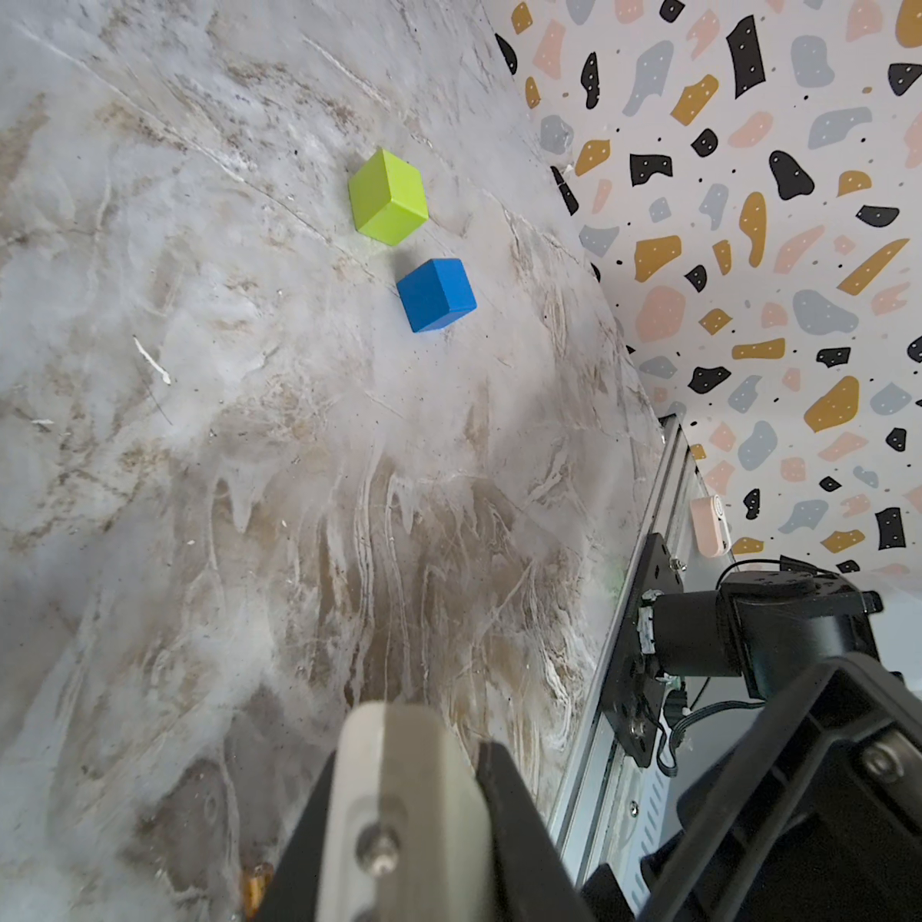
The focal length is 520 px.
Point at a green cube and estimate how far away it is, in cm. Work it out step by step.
Location: (387, 197)
Edge pixels: (358, 229), (417, 170)
Apparent size = √((417 - 358)² + (229 - 170)²) = 83 px
True size ≈ 4.4 cm
Depth = focal length · true size / apparent size = 520 · 4.4 / 83 = 27.6 cm
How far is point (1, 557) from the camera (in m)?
0.151
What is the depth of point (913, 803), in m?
0.099
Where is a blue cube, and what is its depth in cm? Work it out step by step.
Location: (433, 290)
Edge pixels: (404, 306), (468, 281)
Apparent size = √((468 - 404)² + (306 - 281)²) = 69 px
True size ≈ 4.0 cm
Depth = focal length · true size / apparent size = 520 · 4.0 / 69 = 30.1 cm
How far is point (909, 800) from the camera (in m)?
0.099
